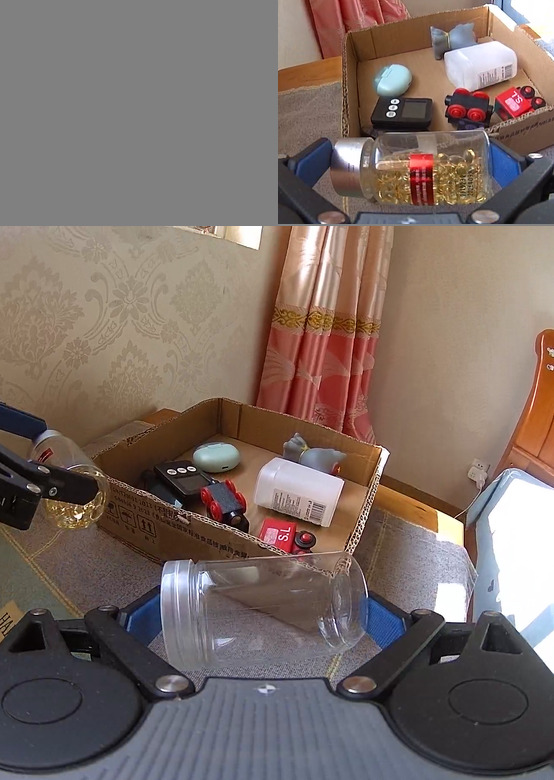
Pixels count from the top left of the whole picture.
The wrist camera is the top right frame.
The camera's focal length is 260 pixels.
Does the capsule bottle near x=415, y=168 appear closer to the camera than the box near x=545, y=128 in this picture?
yes
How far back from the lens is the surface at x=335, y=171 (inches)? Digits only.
5.2
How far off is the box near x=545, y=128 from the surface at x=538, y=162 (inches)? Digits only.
6.9
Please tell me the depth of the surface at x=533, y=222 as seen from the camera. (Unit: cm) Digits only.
5.9
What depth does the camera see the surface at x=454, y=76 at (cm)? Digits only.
34.6
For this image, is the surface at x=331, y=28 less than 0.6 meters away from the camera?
no
